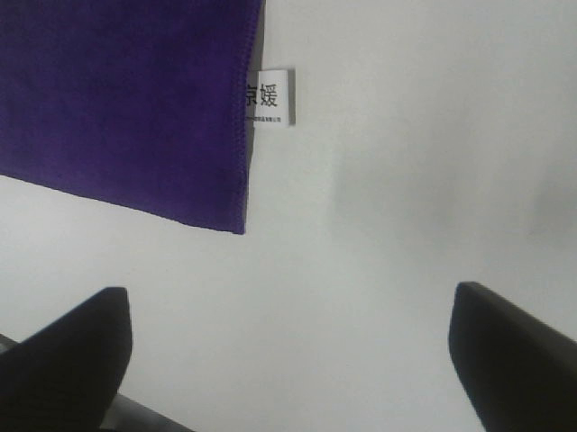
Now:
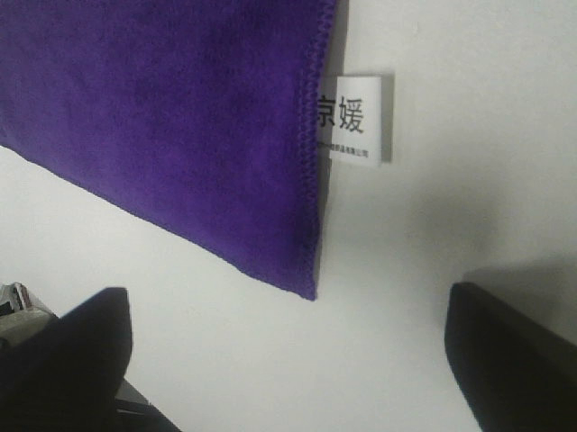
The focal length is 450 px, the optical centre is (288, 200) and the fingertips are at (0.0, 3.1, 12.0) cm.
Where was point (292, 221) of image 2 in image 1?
[226, 175]
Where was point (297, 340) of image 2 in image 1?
[229, 271]
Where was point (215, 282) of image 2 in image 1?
[159, 241]
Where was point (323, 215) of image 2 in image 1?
[249, 169]
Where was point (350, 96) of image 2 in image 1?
[267, 83]
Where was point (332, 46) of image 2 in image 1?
[254, 51]
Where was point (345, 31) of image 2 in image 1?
[262, 42]
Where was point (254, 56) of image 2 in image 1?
[197, 58]
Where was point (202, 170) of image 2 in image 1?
[149, 147]
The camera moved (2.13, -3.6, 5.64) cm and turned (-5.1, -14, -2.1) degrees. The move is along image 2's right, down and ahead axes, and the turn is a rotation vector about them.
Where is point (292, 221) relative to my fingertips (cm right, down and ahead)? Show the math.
Match in image 1: (226, 175)
Lens distortion: small
Corrected for the turn = (226, 175) rotated by (5.1, 14, 2.1) degrees = (338, 134)
Parallax in y = 134 - 221 = -87 px
Pixels from centre = 134 - 200 = -66 px
Depth = (focal length * move down - pixels from centre * move ahead) / parallax = (450 * (-3.6) - (-66) * 5.64) / (-87) = (-1620 - (-372.24)) / (-87) = -1247.76 / (-87) = 14.3 cm
Right of the camera = (x - centre x) * depth / focal length = (292 - 288) * 14.3 / 450 = 0.1 cm
Down from the camera = (y - centre y) * depth / focal length = (221 - 200) * 14.3 / 450 = 0.7 cm
Offset = (right, down, depth) - fingertips = (0.1, 0.7, 14.3) - (0.0, 3.1, 12.0) = (0.1, -2.4, 2.3) cm
Is that point where the fingertips would close? no
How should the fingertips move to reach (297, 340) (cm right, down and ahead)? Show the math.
Match in image 1: (229, 271)
Lens distortion: small
Corrected for the turn = (229, 271) rotated by (5.1, 14, 2.1) degrees = (338, 230)
Parallax in y = 230 - 340 = -110 px
Pixels from centre = 230 - 200 = 30 px
Depth = (focal length * move down - pixels from centre * move ahead) / parallax = (450 * (-3.6) - 30 * 5.64) / (-110) = (-1620 - 169.2) / (-110) = -1789.2 / (-110) = 16.3 cm
Right of the camera = (x - centre x) * depth / focal length = (297 - 288) * 16.3 / 450 = 0.3 cm
Down from the camera = (y - centre y) * depth / focal length = (340 - 200) * 16.3 / 450 = 5.1 cm
Offset = (right, down, depth) - fingertips = (0.3, 5.1, 16.3) - (0.0, 3.1, 12.0) = (0.3, 2.0, 4.3) cm
Is that point where the fingertips would close? no
